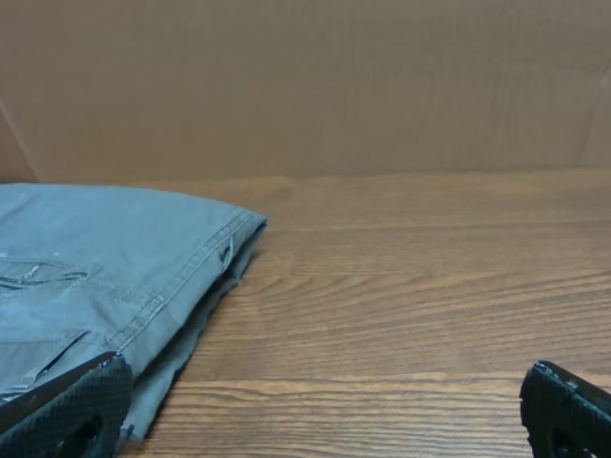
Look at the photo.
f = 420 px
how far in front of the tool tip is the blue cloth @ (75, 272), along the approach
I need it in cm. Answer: 18.8 centimeters
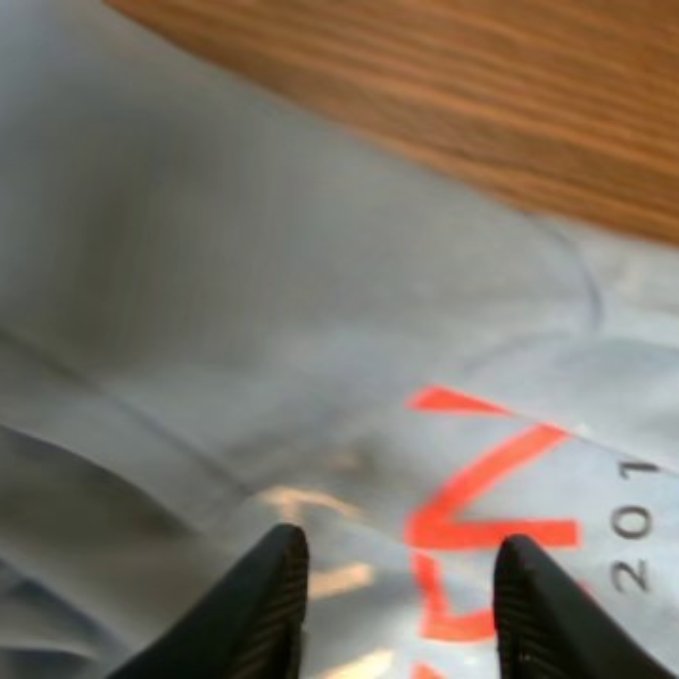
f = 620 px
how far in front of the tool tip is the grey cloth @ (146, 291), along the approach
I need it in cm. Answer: 4.0 centimeters
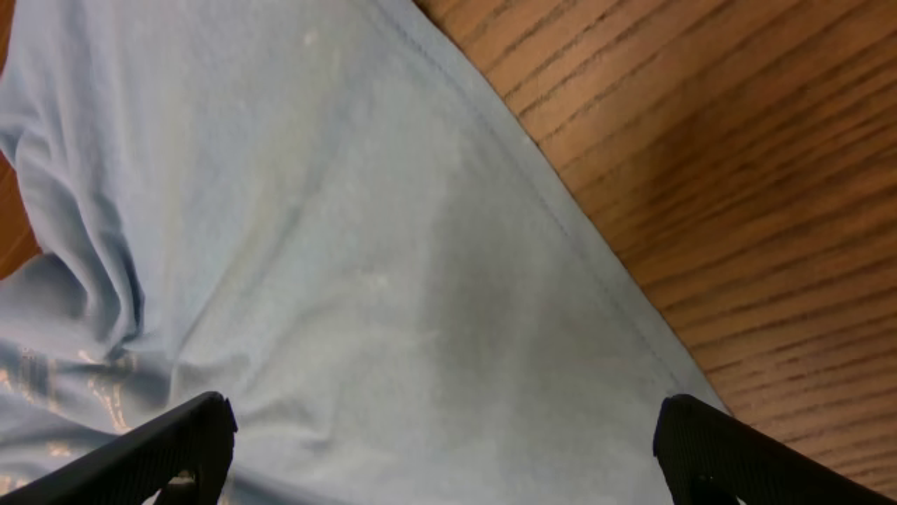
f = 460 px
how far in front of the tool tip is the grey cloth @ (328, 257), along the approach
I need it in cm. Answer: 10.4 centimeters
